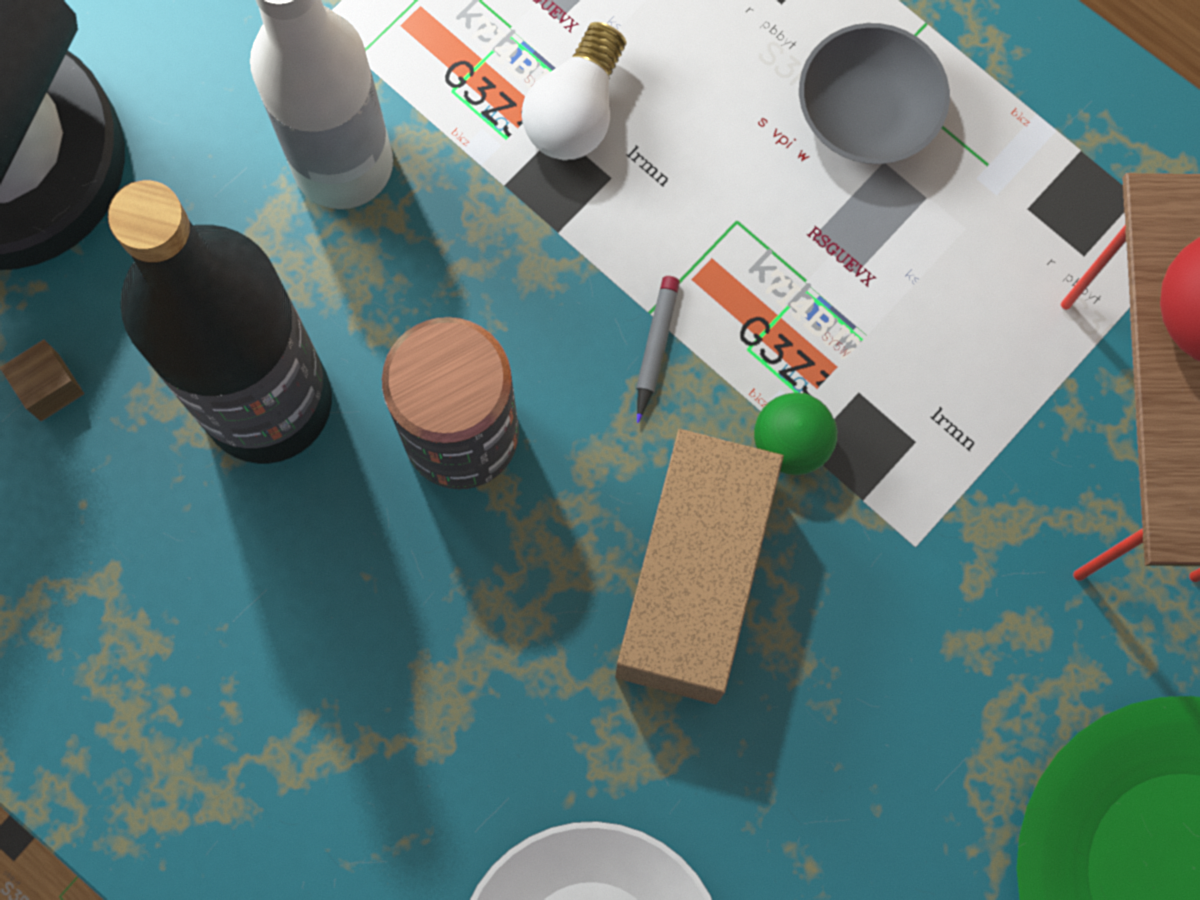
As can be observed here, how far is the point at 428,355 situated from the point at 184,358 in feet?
0.437

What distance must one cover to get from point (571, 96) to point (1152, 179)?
1.063ft

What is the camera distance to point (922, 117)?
109.2 centimetres

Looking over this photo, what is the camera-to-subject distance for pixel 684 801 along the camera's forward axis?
3.317 feet

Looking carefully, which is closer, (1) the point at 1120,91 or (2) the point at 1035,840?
(2) the point at 1035,840

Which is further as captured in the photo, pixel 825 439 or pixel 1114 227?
pixel 1114 227

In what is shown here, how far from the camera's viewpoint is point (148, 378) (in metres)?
1.063

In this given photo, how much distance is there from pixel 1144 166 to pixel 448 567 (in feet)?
1.556

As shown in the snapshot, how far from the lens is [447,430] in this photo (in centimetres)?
93.2

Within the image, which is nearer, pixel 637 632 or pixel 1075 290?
pixel 637 632

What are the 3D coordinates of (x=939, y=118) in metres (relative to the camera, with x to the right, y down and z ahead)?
(0.197, -0.193, 1.076)

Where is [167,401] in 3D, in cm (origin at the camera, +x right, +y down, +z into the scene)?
(-24.8, -2.8, 106.0)

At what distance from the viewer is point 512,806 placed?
1.010 metres

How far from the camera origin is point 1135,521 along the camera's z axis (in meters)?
1.049

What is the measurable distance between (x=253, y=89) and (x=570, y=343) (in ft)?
0.808

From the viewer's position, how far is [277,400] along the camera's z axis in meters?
0.950

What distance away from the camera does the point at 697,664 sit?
961mm
